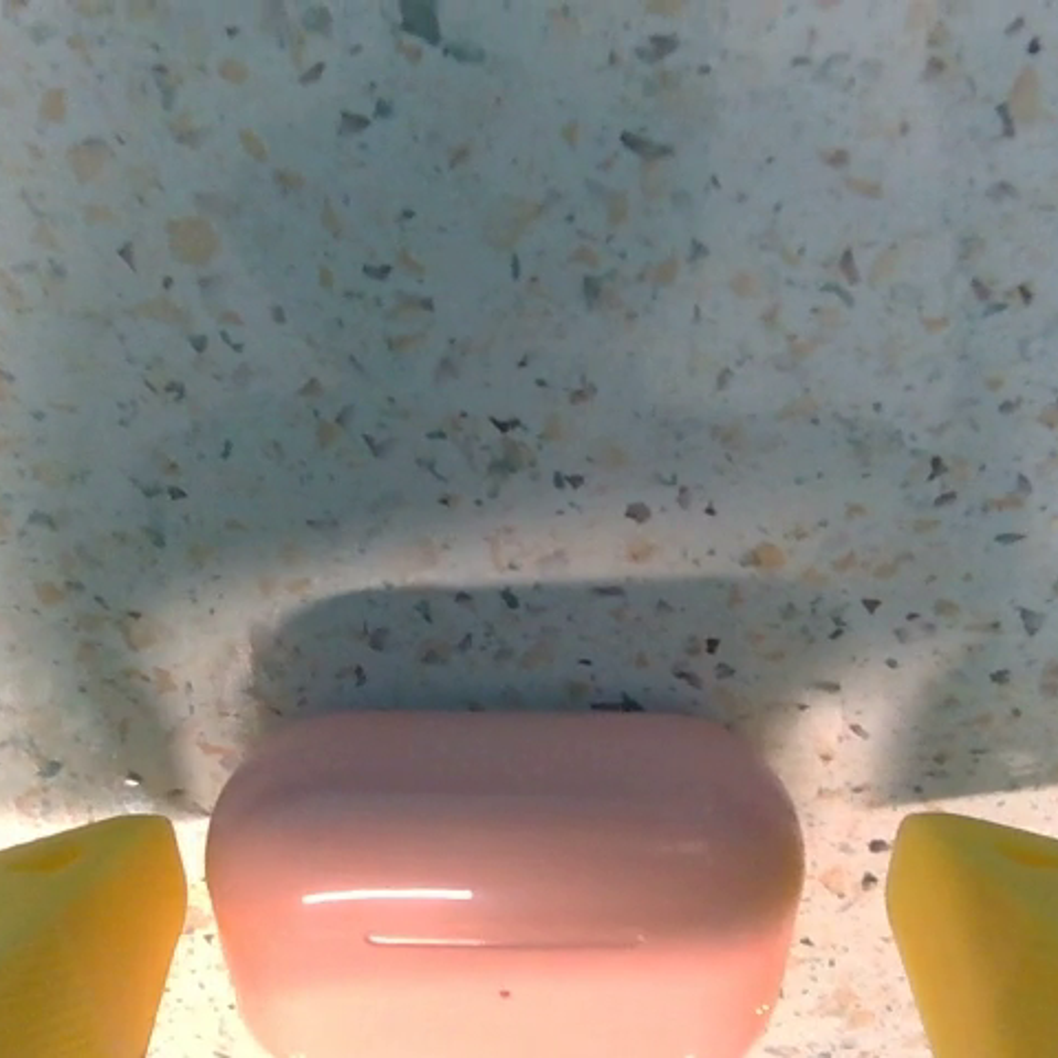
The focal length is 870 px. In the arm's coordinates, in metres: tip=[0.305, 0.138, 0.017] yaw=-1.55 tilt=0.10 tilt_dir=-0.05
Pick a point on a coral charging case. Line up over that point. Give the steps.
Coral charging case: pixel (501, 873)
Going straight down, the gripper lands at: (533, 858)
Offset right in the picture ≈ -0.003 m
Offset up in the picture ≈ 0.009 m
Picture right, in the arm's axes = (cos(yaw), sin(yaw)) = (cos(-1.55), sin(-1.55)) = (0.021, -1.000)
Picture up, in the arm's axes = (-sin(yaw), cos(yaw)) = (1.000, 0.021)
Move = offset right · picture right + offset up · picture up = -0.003 · (0.021, -1.000) + 0.009 · (1.000, 0.021) = (0.009, 0.003) m
Target = tip + move = (0.305, 0.138) + (0.009, 0.003) = (0.314, 0.141) m
Distance to move = √(0.009² + 0.003²) = 0.009 m
Lined up to begin with (within 0.02 m)? 0.009 < 0.02, so yes
